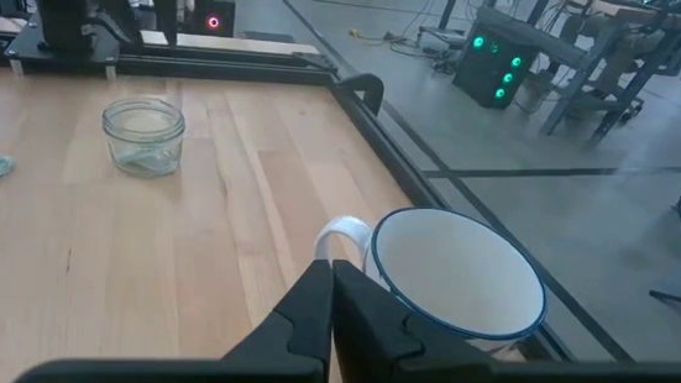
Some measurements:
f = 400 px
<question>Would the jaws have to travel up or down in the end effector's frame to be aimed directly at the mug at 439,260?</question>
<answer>Down</answer>
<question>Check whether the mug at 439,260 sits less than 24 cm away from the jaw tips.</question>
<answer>Yes</answer>
